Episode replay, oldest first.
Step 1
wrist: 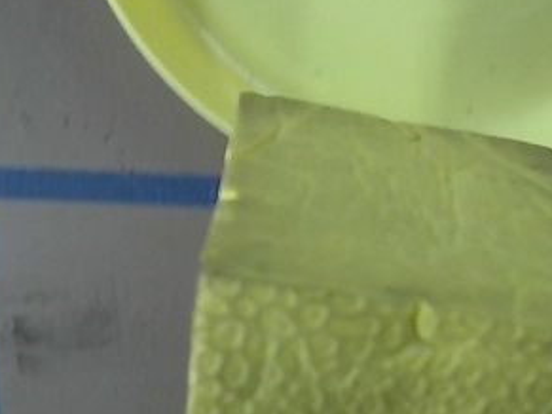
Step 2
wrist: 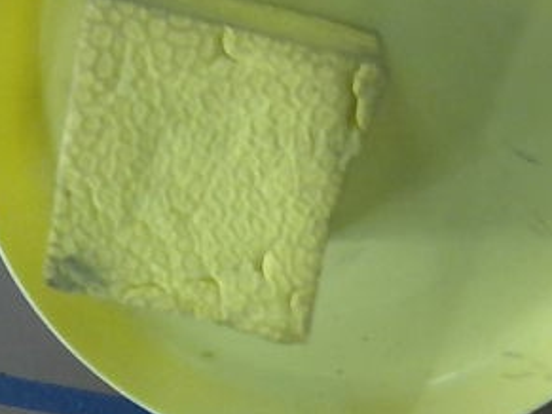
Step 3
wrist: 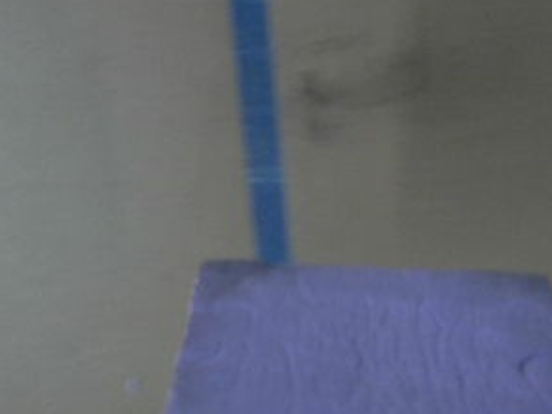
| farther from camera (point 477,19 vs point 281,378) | Point 477,19. |
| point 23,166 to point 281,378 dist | 14.5 cm. |
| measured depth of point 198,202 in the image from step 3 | 25.0 cm. |
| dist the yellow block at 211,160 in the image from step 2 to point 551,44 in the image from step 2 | 10.0 cm. |
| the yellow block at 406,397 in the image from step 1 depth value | 10.6 cm. |
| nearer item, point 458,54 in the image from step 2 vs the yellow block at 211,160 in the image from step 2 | The yellow block at 211,160 in the image from step 2. |
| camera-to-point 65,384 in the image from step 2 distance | 26.1 cm. |
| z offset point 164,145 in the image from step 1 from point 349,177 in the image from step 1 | 13.0 cm. |
